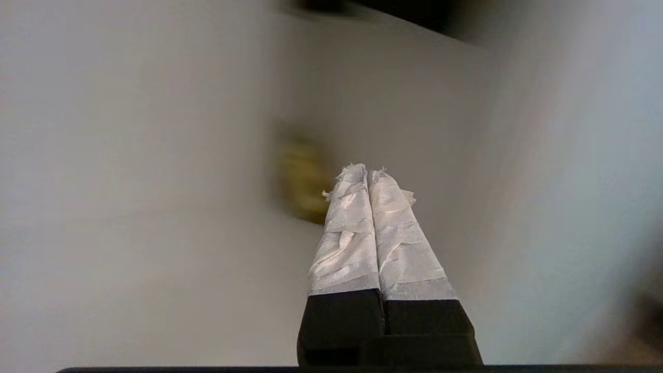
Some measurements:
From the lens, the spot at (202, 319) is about 44.8 cm away.
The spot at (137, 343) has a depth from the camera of 42.8 cm.
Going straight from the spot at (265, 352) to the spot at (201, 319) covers 9.6 cm.
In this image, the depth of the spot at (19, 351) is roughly 41.1 cm.
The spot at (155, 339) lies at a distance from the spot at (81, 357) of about 9.1 cm.
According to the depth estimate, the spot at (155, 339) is 43.1 cm from the camera.
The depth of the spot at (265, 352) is 45.5 cm.
